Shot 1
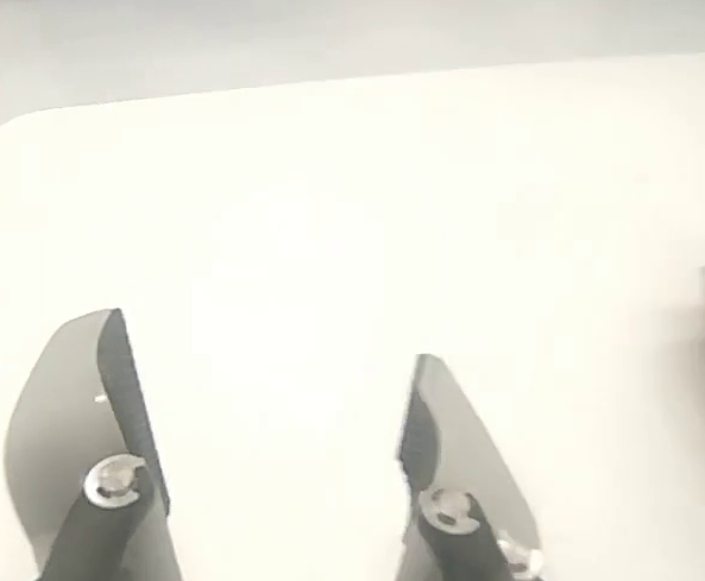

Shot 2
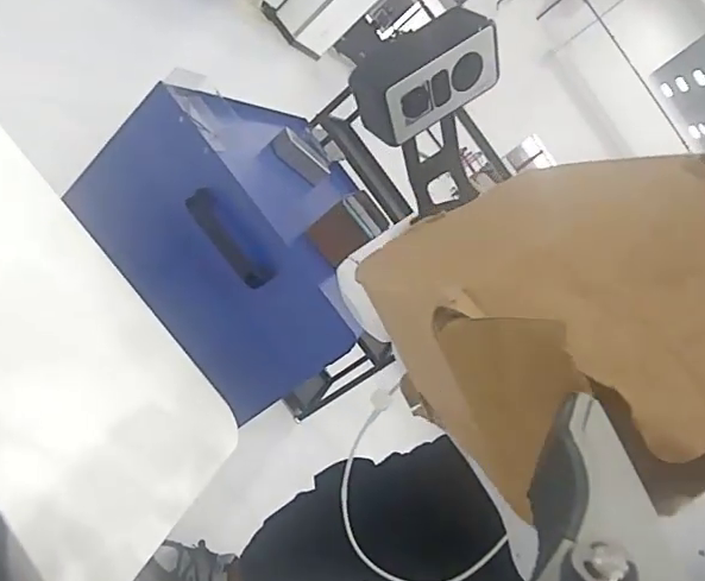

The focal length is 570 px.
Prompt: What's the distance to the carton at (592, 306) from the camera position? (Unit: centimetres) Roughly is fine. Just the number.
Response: 13

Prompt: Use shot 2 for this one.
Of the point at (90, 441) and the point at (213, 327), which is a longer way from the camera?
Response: point at (213, 327)

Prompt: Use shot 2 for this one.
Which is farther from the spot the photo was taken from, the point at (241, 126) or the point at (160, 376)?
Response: point at (241, 126)

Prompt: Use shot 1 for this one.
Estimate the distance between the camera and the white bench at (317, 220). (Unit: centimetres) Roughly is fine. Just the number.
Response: 42

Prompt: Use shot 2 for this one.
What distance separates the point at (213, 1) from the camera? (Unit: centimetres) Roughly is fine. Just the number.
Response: 521

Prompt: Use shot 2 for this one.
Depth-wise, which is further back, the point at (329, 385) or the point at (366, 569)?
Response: point at (329, 385)

